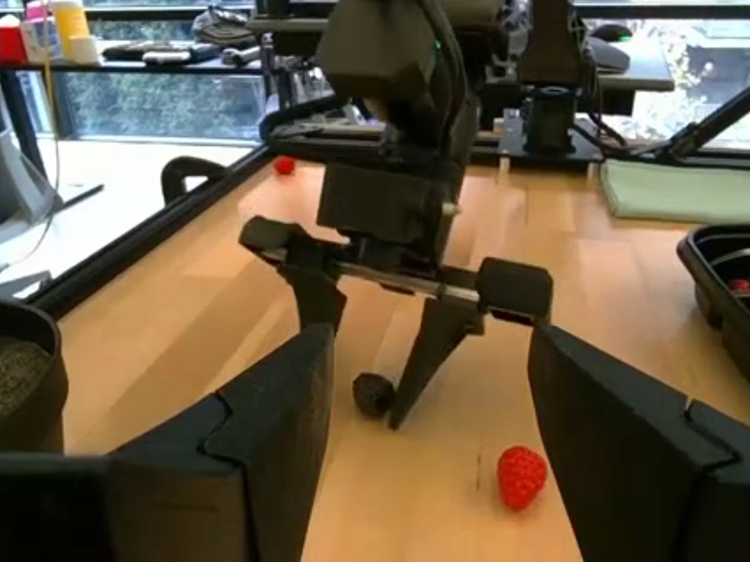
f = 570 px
In a horizontally flipped, selfie-style version of this photo, is the red berry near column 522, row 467 on the left or right?
Answer:
left
Nudging the red berry so it sits nearer the image's vertical centre line means moving it which way, left or right?
Answer:
left
